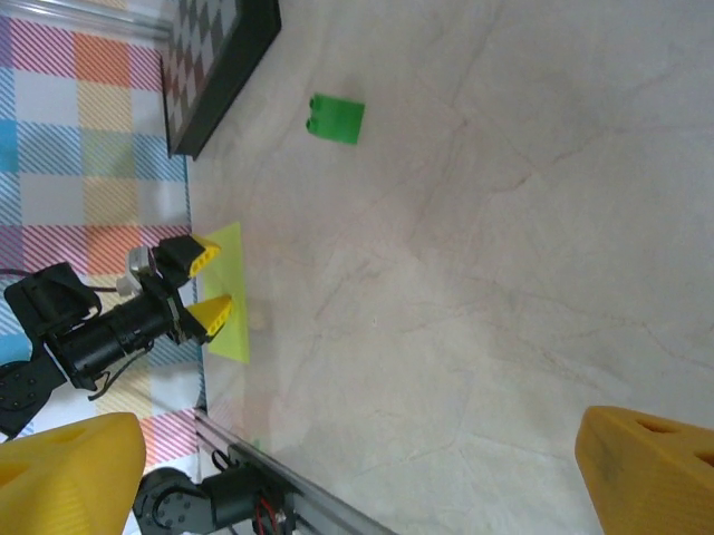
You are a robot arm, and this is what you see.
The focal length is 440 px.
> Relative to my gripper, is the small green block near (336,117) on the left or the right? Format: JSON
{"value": "left"}
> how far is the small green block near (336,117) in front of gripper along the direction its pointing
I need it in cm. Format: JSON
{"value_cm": 28.5}
